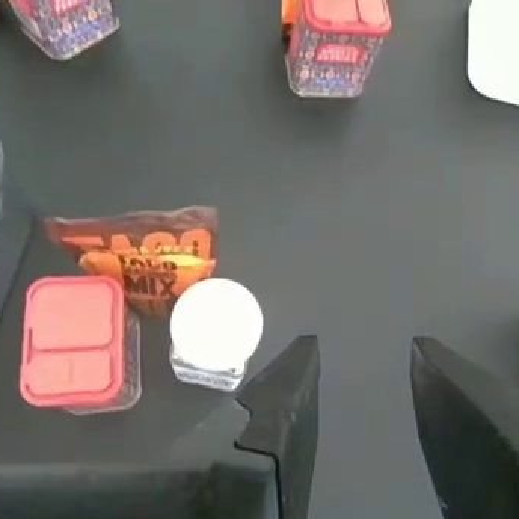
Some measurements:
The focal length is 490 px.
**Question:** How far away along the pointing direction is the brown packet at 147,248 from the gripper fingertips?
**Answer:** 14.5 centimeters more.

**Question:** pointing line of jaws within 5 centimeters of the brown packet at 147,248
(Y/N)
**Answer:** N

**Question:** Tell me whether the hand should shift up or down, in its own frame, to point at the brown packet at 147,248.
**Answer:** It's down in the gripper's frame.

